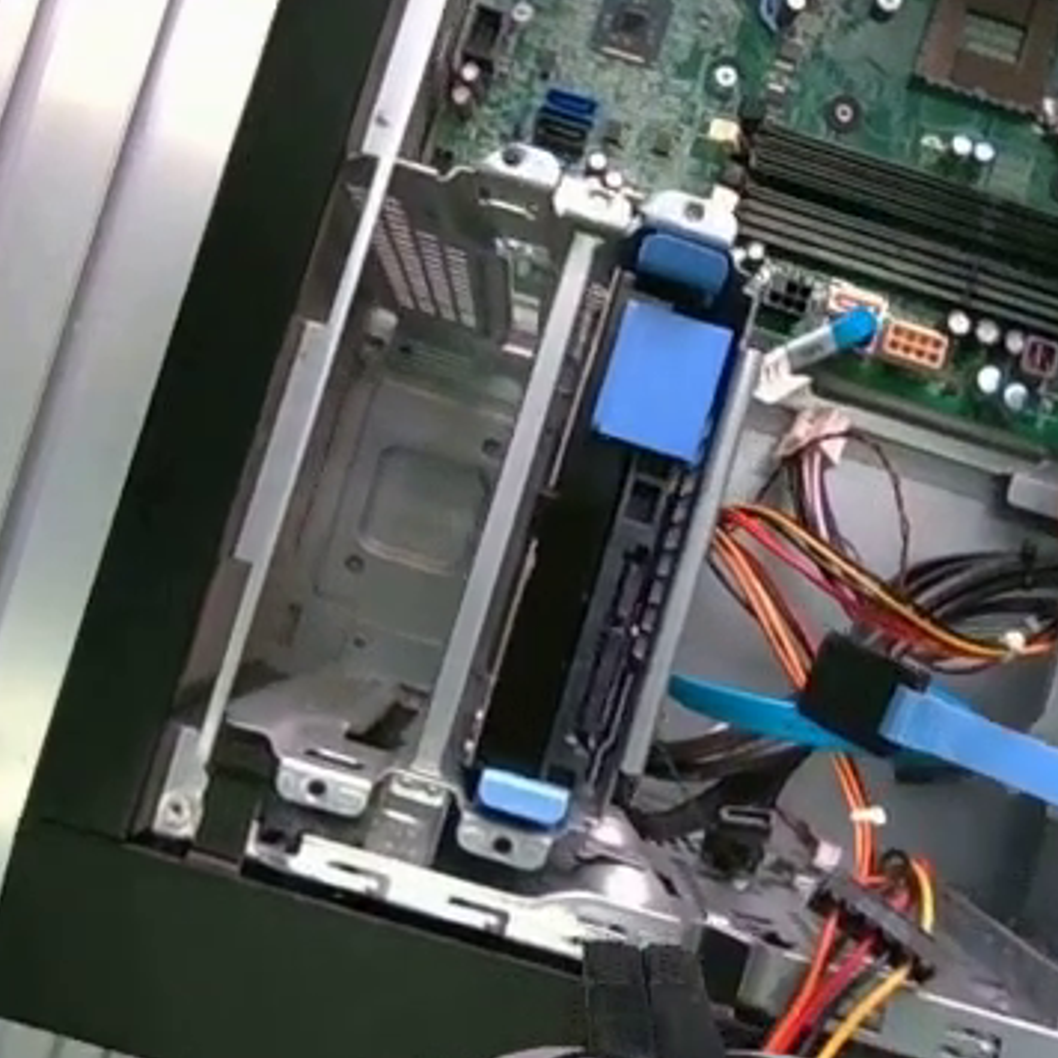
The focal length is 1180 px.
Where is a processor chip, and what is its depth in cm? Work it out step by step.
Position in the image: (994, 34)
Opposite edges: (930, 18), (1052, 57)
Apparent span = sqrt((1052 - 930)^2 + (57 - 18)^2) = 128 px
Real span ≈ 4.1 cm
Depth = focal length * real span / apparent span = 1180 * 4.1 / 128 = 37.8 cm
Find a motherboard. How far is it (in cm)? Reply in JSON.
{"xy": [815, 19], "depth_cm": 36.8}
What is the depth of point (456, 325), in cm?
35.8
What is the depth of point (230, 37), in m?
0.381
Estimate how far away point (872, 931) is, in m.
0.208
